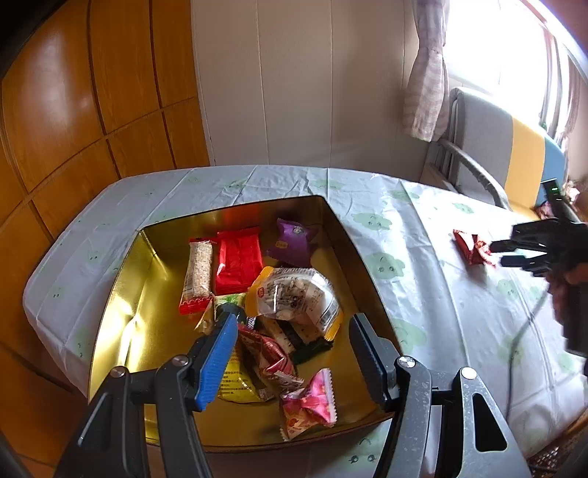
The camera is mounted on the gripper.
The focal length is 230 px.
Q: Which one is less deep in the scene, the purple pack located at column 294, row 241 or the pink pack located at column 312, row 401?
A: Pretty sure it's the pink pack.
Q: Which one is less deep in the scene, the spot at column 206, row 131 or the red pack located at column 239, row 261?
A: Pretty sure it's the red pack located at column 239, row 261.
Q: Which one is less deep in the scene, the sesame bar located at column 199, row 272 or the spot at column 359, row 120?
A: Pretty sure it's the sesame bar located at column 199, row 272.
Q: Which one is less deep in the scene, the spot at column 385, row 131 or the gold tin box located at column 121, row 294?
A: Pretty sure it's the gold tin box located at column 121, row 294.
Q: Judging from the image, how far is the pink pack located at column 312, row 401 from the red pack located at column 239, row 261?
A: Around 6.8 in.
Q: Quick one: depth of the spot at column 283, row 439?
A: Approximately 5.5 in.
